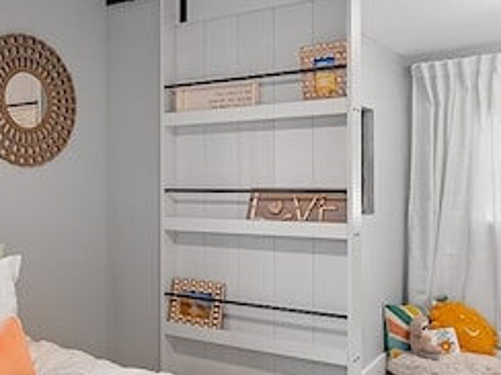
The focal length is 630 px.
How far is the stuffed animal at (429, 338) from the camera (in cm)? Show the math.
Endpoints: (422, 318), (422, 356)
Real size ≈ 28.4 cm
Size in the image = 356 - 318 = 38 px
Distance from the camera = focal length · real size / size in the image = 630 · 28.4 / 38 = 470.8 cm
